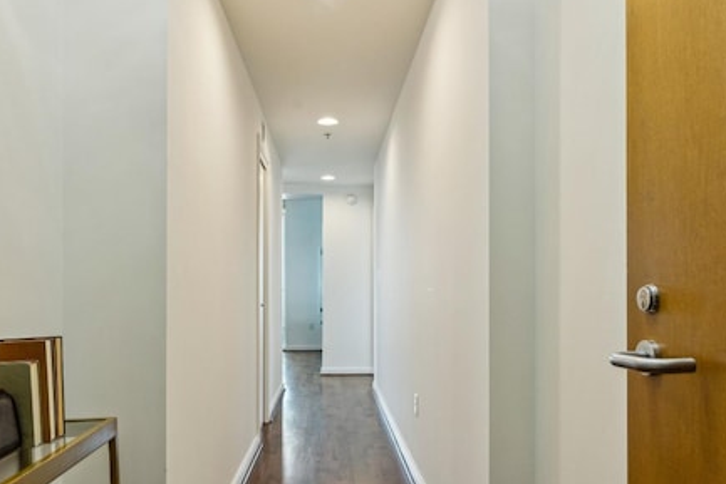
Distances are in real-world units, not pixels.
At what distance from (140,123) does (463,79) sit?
120cm

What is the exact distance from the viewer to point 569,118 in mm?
1596

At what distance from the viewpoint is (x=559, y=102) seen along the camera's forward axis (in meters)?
1.66

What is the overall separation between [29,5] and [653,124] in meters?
1.64

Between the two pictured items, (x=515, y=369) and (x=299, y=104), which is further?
(x=299, y=104)

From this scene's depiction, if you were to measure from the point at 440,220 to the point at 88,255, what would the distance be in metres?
1.55

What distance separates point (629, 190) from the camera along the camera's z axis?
116cm

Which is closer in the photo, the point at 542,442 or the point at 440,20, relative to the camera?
the point at 542,442

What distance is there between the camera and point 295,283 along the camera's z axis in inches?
413

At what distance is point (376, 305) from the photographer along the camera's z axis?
6.18 m

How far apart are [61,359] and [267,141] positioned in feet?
11.7

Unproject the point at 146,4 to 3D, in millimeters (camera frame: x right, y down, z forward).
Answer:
(-696, -759, 1833)

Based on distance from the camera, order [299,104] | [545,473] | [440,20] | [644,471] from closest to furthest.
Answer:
[644,471], [545,473], [440,20], [299,104]

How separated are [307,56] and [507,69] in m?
1.89

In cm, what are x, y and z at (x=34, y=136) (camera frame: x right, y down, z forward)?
(-96, -31, 162)

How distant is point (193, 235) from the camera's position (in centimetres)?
215

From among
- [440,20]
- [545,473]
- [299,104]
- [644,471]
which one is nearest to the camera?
[644,471]

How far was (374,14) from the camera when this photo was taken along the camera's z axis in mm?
2980

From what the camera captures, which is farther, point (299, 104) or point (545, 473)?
point (299, 104)

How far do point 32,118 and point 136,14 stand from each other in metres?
0.49

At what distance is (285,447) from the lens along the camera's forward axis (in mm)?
4005

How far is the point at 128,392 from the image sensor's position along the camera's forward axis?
1.73 metres

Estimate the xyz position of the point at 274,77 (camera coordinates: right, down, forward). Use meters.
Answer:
(-0.60, -1.09, 3.83)
